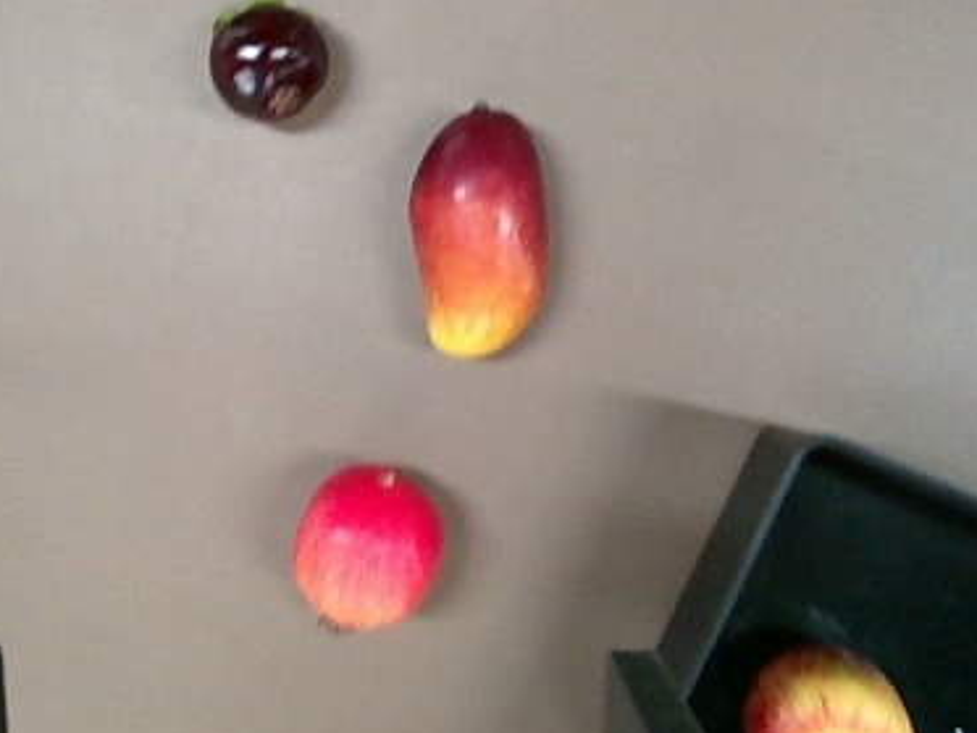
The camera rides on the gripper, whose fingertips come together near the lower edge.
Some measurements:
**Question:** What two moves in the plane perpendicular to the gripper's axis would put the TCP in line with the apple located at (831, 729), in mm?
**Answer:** The gripper should go 219 mm to the right and 148 mm down.

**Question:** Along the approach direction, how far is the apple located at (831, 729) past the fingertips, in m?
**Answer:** 0.281 m ahead.

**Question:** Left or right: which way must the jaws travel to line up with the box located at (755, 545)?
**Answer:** Confirmed: right.

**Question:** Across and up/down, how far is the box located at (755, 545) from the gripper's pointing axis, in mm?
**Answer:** The in-plane displacement from the gripper axis to the box located at (755, 545) amounts to 172 mm to the right and 56 mm down.

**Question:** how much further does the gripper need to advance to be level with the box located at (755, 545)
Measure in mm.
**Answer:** 258 mm from the fingertips.

